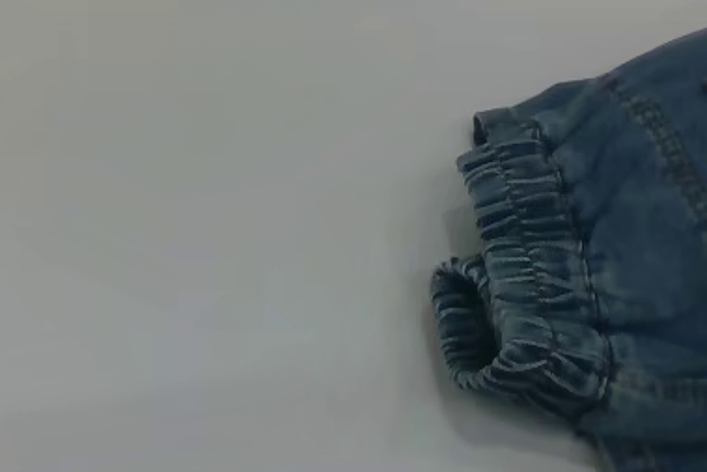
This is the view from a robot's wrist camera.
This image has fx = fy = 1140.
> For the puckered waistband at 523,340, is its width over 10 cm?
no
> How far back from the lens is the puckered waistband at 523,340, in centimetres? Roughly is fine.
about 48 cm
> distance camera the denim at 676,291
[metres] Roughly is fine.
about 0.48 m
